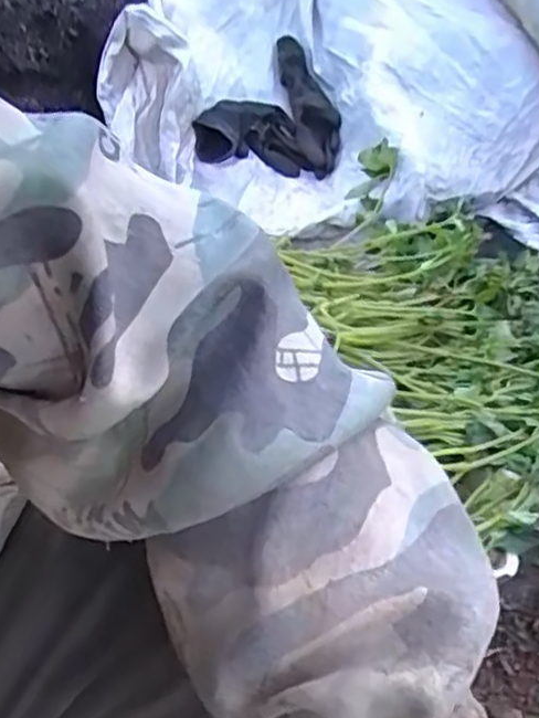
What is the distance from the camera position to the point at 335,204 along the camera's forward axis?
3.322 feet

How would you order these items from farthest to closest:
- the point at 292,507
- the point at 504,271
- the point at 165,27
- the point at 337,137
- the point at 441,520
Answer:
1. the point at 337,137
2. the point at 165,27
3. the point at 504,271
4. the point at 441,520
5. the point at 292,507

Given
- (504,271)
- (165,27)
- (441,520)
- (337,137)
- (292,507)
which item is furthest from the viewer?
(337,137)

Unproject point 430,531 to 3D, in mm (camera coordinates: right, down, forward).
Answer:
(58, 63, 263)

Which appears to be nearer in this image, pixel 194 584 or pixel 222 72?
pixel 194 584

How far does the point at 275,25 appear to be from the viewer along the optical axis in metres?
1.148

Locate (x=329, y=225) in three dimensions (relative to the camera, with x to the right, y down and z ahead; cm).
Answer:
(8.3, -18.2, 100.6)

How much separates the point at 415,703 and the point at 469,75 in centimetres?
103.3

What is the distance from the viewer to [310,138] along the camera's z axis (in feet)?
3.577

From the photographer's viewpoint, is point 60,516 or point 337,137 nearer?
point 60,516

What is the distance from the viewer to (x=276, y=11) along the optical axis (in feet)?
3.794

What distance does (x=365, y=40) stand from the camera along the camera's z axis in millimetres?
1022

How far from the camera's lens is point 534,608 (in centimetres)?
69.7

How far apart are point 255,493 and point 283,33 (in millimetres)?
1056

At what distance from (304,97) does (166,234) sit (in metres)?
0.916

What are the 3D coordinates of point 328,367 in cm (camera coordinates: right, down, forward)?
(2.1, 0.3, 26.3)

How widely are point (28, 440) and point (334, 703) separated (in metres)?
0.151

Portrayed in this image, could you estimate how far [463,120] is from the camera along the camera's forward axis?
1.079 m

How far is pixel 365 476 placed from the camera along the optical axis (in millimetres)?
256

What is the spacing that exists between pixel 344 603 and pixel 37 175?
0.161m

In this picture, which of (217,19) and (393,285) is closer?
(393,285)

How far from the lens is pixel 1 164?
8.05 inches

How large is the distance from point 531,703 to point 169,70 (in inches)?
34.71
